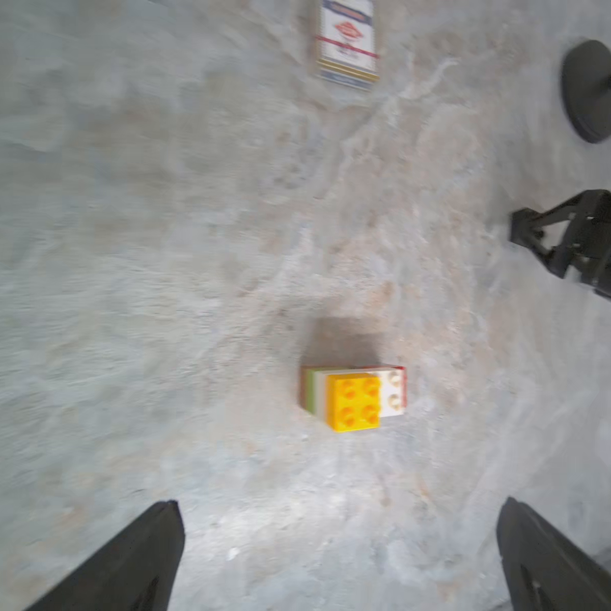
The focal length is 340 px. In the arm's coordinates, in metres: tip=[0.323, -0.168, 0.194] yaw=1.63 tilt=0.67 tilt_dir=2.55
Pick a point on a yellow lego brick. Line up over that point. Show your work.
Yellow lego brick: pixel (353, 389)
Spot straight below the gripper: (239, 403)
Offset right in the picture ≈ 0.066 m
Offset up in the picture ≈ 0.013 m
Picture right, in the arm's axes = (cos(yaw), sin(yaw)) = (cos(1.63), sin(1.63)) = (-0.059, 0.998)
Picture up, in the arm's axes = (-sin(yaw), cos(yaw)) = (-0.998, -0.059)
Move = offset right · picture right + offset up · picture up = 0.066 · (-0.059, 0.998) + 0.013 · (-0.998, -0.059) = (-0.017, 0.065) m
New position = tip + move = (0.323, -0.168) + (-0.017, 0.065) = (0.306, -0.103) m
Length of the move = √((-0.017)² + 0.065²) = 0.067 m
Lined up to begin with (within 0.02 m)? 0.067 ≥ 0.02, so no
